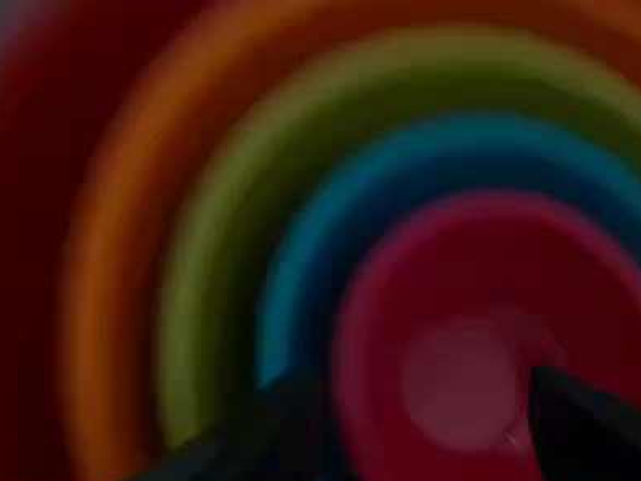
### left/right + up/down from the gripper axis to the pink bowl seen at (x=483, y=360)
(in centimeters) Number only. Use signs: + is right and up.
(2.4, -3.2)

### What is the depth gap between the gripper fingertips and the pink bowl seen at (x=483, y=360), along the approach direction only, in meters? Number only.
0.079

